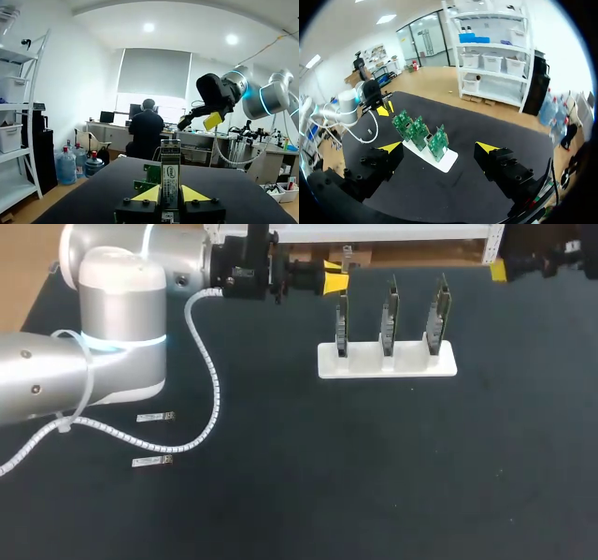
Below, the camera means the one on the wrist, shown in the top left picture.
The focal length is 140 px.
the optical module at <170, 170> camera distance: 4.3 in.
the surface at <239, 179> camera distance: 19.2 in.
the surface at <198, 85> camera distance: 14.7 in.
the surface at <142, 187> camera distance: 7.1 in.
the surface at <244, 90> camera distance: 14.9 in.
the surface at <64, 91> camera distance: 80.7 in.
